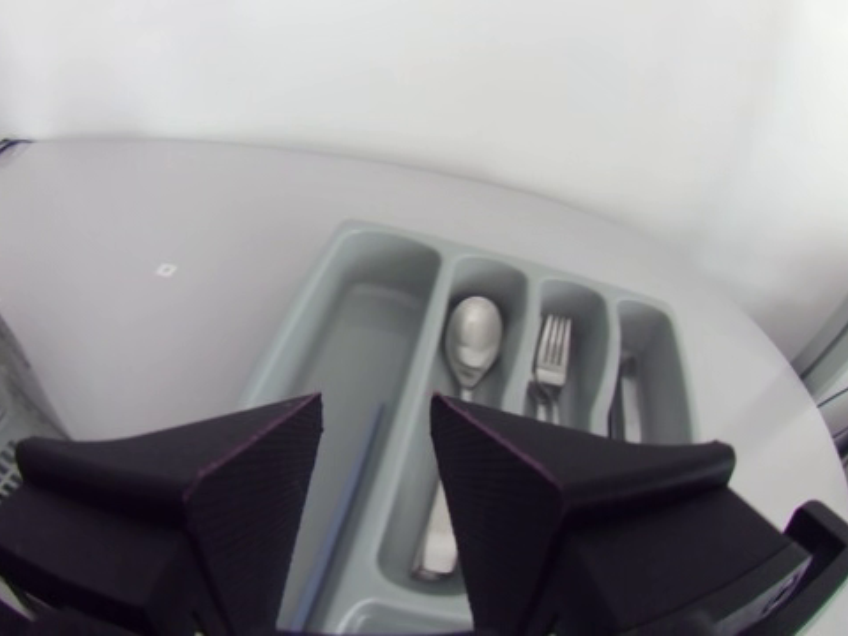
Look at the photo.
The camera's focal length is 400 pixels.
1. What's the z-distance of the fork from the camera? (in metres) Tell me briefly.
The fork appears at a camera distance of 0.29 meters.
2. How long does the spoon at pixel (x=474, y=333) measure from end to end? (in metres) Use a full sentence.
Taking its longest dimension, the spoon at pixel (x=474, y=333) measures about 0.07 meters.
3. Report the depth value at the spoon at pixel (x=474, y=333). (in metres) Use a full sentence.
The camera sees the spoon at pixel (x=474, y=333) at a depth of 0.28 meters.
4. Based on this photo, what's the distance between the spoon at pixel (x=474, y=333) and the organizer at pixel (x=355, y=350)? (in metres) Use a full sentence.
As the crow flies, the spoon at pixel (x=474, y=333) to the organizer at pixel (x=355, y=350) is 0.09 meters.
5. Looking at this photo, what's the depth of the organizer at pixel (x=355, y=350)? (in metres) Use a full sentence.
The scene depth at the organizer at pixel (x=355, y=350) is 0.29 meters.
